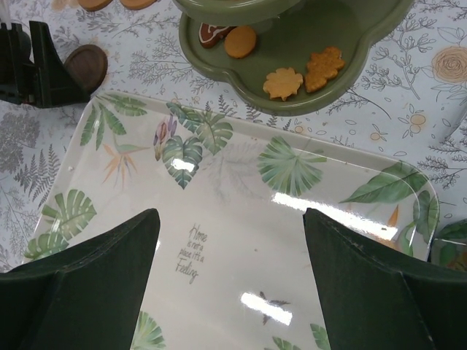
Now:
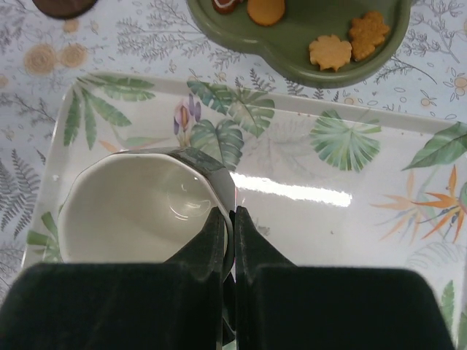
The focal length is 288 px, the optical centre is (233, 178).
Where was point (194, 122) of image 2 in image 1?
[169, 137]
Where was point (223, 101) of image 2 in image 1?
[194, 121]
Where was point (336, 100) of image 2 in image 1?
[286, 127]
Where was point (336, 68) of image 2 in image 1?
[283, 98]
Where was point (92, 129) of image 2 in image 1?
[100, 135]
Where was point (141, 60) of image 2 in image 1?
[142, 83]
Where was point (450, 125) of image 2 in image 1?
[394, 162]
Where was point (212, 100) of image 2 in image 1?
[186, 119]
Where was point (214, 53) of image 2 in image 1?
[195, 80]
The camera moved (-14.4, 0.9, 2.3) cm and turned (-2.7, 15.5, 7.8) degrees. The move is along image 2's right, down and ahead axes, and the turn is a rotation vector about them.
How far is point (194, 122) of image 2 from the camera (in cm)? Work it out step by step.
Match in image 1: (169, 137)
Lens distortion: small
With the camera's turn undone = (169, 137) rotated by (2.7, -15.5, -7.8) degrees = (72, 134)
Parallax in x = 72 - 194 = -122 px
Pixels from centre = 72 - 233 = -161 px
Depth = (focal length * move right - pixels from centre * move ahead) / parallax = (288 * (-14.4) - (-161) * 2.3) / (-122) = (-4147.2 - (-370.3)) / (-122) = -3776.9 / (-122) = 31.0 cm
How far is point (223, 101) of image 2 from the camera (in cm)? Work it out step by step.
Match in image 1: (194, 121)
Lens distortion: small
With the camera's turn undone = (194, 121) rotated by (2.7, -15.5, -7.8) degrees = (99, 113)
Parallax in x = 99 - 223 = -124 px
Pixels from centre = 99 - 233 = -134 px
Depth = (focal length * move right - pixels from centre * move ahead) / parallax = (288 * (-14.4) - (-134) * 2.3) / (-124) = (-4147.2 - (-308.2)) / (-124) = -3839 / (-124) = 31.0 cm
